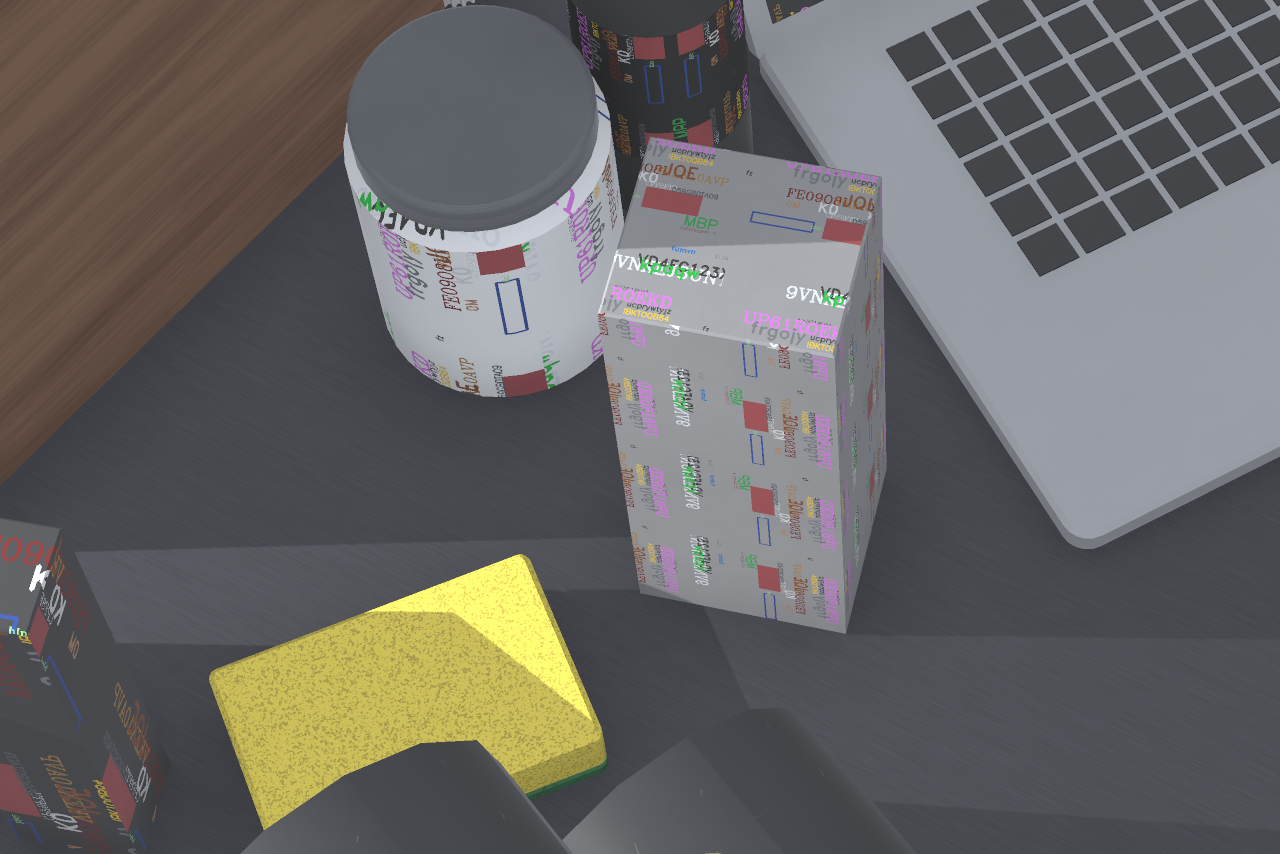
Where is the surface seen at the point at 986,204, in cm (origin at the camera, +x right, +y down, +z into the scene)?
(12.3, -7.9, 127.3)

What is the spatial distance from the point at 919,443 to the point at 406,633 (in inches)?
7.61

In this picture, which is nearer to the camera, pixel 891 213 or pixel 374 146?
pixel 374 146

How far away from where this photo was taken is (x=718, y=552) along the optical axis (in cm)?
117.8

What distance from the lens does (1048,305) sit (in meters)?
1.251

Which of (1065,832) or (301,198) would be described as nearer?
(1065,832)

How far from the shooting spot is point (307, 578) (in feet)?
4.045

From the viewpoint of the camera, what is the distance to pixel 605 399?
4.131 ft

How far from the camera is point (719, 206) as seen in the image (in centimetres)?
107.2

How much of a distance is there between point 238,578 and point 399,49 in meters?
0.193

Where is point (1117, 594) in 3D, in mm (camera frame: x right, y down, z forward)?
(161, 57, 1209)

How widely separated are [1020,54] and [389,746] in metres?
0.352

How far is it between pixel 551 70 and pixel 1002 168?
189mm

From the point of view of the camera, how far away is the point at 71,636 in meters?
1.074

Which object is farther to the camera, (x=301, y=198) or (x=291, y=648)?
(x=301, y=198)

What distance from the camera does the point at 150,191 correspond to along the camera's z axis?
1.226m

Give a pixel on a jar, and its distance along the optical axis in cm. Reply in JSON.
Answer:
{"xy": [485, 197], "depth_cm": 115.7}

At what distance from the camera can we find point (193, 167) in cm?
123.9
